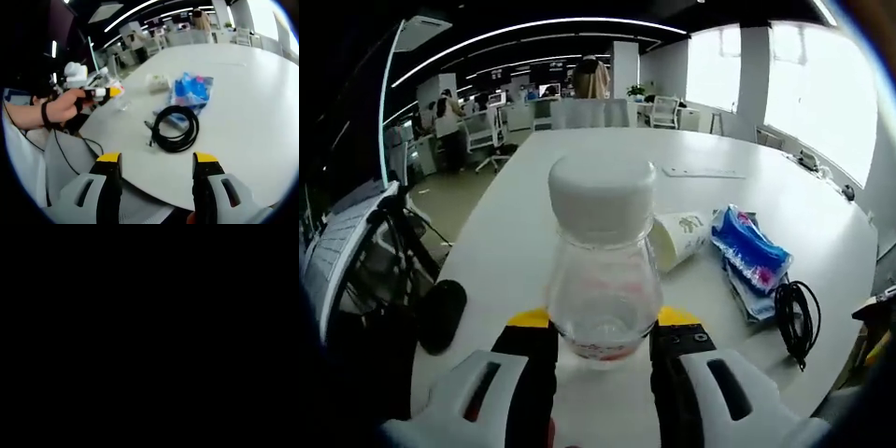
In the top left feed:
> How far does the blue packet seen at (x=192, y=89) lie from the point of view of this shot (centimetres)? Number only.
27.9
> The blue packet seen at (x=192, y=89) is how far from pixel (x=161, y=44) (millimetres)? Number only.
3072
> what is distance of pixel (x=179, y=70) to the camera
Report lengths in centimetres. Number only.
45.2
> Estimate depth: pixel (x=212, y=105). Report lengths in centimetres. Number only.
24.1
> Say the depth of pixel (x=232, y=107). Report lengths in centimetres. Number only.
20.6
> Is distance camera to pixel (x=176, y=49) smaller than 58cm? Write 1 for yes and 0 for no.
0
